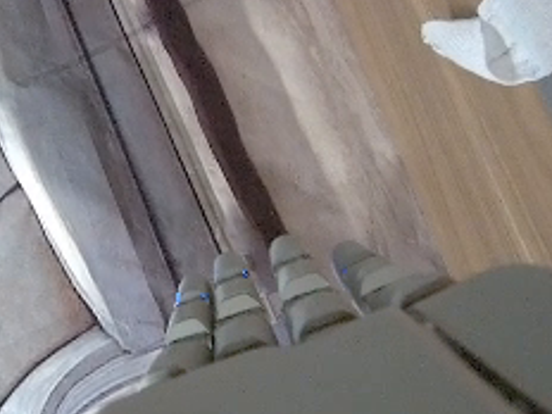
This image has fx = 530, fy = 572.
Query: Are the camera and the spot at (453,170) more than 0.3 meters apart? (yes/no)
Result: Yes.
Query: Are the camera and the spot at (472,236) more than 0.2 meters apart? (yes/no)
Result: Yes.
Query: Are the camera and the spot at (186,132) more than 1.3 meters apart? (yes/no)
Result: No.
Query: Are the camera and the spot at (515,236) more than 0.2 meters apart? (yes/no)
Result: Yes.
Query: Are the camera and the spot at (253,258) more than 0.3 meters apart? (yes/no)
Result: Yes.
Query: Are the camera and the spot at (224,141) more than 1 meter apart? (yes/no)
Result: No.
